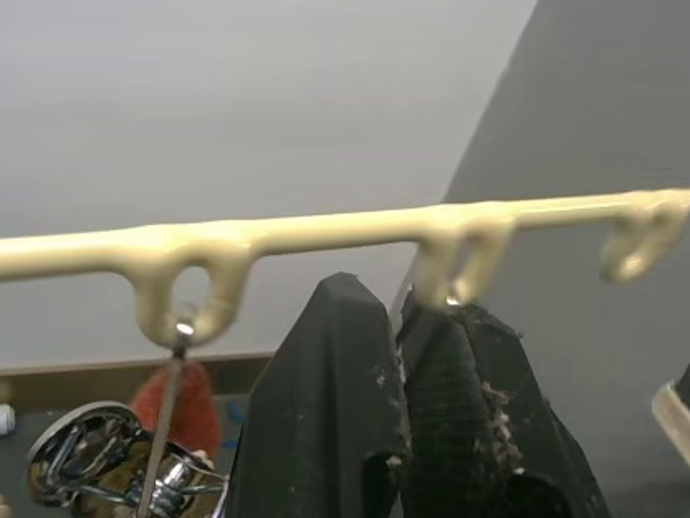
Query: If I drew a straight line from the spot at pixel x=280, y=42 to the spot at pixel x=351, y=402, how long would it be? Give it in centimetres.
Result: 52.8 centimetres
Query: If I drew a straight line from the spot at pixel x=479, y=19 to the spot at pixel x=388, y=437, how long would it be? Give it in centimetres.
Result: 61.2 centimetres
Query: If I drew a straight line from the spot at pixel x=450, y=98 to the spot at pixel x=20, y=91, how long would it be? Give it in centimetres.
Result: 39.6 centimetres
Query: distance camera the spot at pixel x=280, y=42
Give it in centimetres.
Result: Roughly 55.3 centimetres.
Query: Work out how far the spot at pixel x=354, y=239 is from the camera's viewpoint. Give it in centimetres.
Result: The depth is 8.3 centimetres.
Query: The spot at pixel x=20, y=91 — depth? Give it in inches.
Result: 20.0 inches, roughly.
